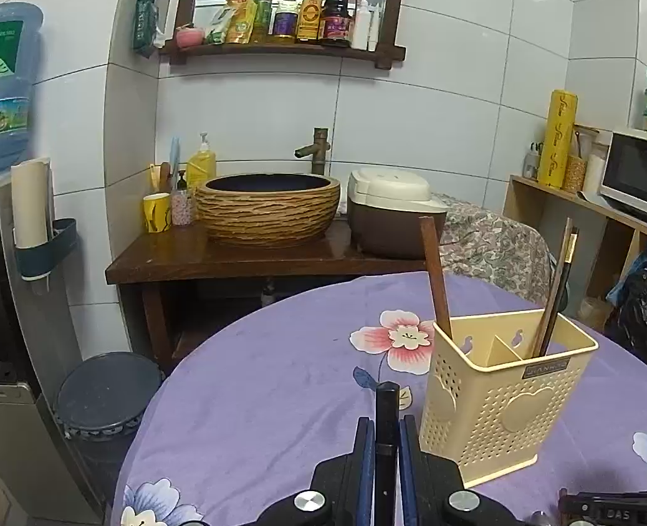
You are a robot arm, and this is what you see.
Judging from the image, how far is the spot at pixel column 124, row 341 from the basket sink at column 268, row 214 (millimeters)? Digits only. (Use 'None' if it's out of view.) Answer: 530
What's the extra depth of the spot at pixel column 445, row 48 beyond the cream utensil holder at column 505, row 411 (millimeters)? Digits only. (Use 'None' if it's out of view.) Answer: 895
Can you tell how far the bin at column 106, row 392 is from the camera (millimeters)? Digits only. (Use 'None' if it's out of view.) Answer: 769
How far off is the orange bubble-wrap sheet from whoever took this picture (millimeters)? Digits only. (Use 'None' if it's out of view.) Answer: None
